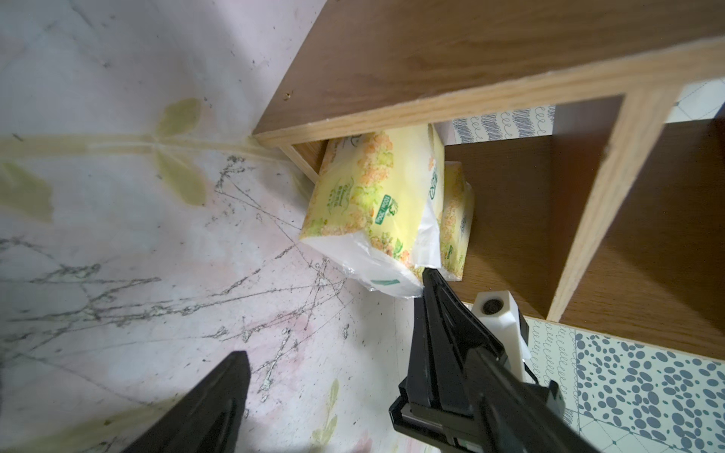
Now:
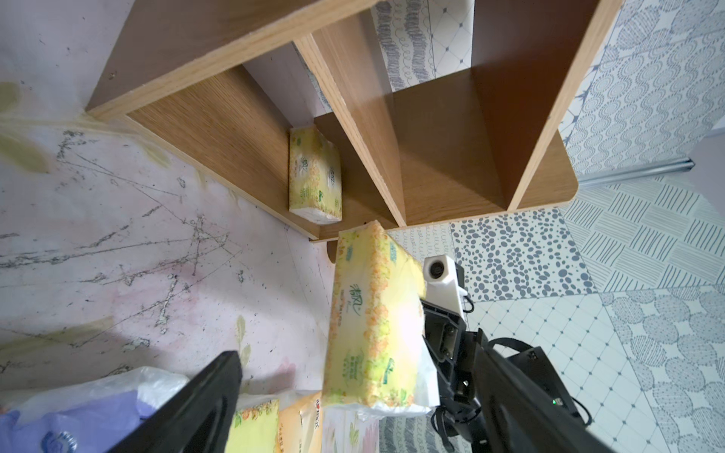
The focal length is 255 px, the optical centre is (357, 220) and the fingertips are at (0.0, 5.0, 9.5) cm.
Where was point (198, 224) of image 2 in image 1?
[321, 268]
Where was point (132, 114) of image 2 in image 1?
[297, 145]
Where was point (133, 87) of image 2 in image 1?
[313, 119]
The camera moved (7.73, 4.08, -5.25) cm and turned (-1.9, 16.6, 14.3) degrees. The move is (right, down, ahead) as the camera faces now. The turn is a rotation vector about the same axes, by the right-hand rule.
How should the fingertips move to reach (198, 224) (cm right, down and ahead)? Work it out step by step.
Same point in image 1: (321, 268)
Lens distortion: small
With the camera's turn undone = (321, 268) rotated by (1.9, -16.6, -14.3) degrees = (255, 280)
Disparity in x = 255 - 198 = 57 px
Pixels from centre = 255 - 357 = -102 px
Depth = (focal length · move right - pixels from centre · move ahead) / disparity = (255 · 7.73 - (-102) · (-5.25)) / 57 = (1971.15 - 535.5) / 57 = 1435.65 / 57 = 25.2 cm
Right of the camera ≈ -15.9 cm
Down from the camera ≈ 0.4 cm
From the fingertips = (right, down, depth) - fingertips = (-15.9, 0.4, 25.2) - (0.0, 5.0, 9.5) = (-15.9, -4.6, 15.7) cm
Would the fingertips close on that exact spot? no
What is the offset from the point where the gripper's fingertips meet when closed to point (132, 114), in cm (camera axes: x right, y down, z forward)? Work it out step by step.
Same point in image 1: (297, 145)
Lens distortion: small
With the camera's turn undone = (297, 145) rotated by (1.9, -16.6, -14.3) degrees = (189, 155)
Disparity in x = 189 - 132 = 57 px
Pixels from centre = 189 - 357 = -168 px
Depth = (focal length · move right - pixels from centre · move ahead) / disparity = (255 · 7.73 - (-168) · (-5.25)) / 57 = (1971.15 - 882) / 57 = 1089.15 / 57 = 19.1 cm
Right of the camera ≈ -17.0 cm
Down from the camera ≈ -7.4 cm
From the fingertips = (right, down, depth) - fingertips = (-17.0, -7.4, 19.1) - (0.0, 5.0, 9.5) = (-17.0, -12.4, 9.6) cm
Would the fingertips close on that exact spot? no
